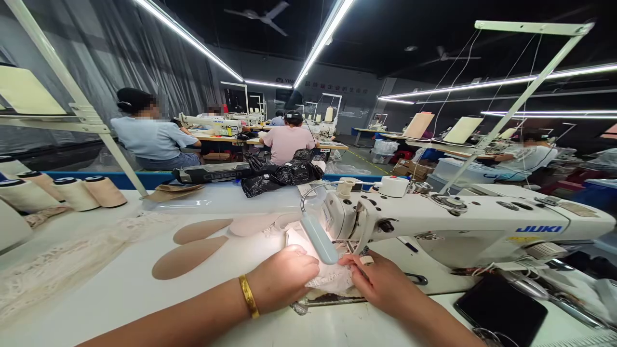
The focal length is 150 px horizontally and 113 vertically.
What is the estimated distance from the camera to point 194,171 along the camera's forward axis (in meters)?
0.506

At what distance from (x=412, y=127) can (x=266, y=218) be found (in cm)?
61.0

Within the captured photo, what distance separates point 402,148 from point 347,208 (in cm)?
370.8

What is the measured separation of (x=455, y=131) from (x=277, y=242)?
0.707 meters

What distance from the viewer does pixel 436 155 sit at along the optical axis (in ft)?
8.027

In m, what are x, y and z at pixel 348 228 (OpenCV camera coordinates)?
(0.056, 0.101, 0.208)

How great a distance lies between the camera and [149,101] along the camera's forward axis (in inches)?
38.54

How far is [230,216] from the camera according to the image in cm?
41.4

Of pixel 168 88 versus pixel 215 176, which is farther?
pixel 168 88

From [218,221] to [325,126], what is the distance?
1530mm

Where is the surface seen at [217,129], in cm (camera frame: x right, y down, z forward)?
(-89.2, -57.6, 147.1)

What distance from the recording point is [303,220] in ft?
0.720

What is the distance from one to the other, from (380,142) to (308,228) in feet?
11.118

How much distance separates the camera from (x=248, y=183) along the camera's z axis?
1.745ft

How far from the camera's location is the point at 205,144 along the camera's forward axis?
1527 millimetres

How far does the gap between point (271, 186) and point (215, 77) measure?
6057 mm

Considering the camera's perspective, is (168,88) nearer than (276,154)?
No

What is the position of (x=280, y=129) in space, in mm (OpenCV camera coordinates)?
(-216, -450, 1161)

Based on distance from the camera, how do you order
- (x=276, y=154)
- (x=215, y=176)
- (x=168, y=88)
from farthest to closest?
1. (x=168, y=88)
2. (x=276, y=154)
3. (x=215, y=176)

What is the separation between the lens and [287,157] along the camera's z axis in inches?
49.25

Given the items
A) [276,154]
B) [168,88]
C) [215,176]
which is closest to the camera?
[215,176]

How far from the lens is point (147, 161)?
1112mm
